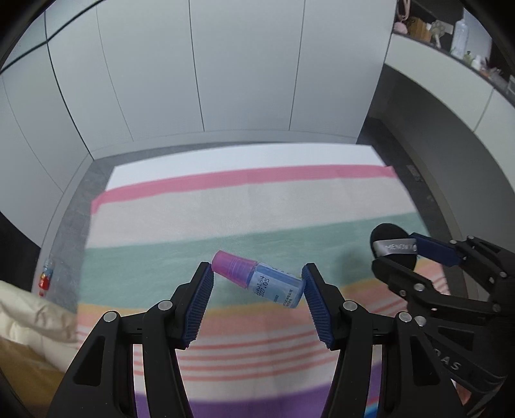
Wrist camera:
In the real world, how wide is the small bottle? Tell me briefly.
About 0.7 inches, judging by the image.
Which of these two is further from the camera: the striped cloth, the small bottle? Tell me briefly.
The striped cloth, by depth.
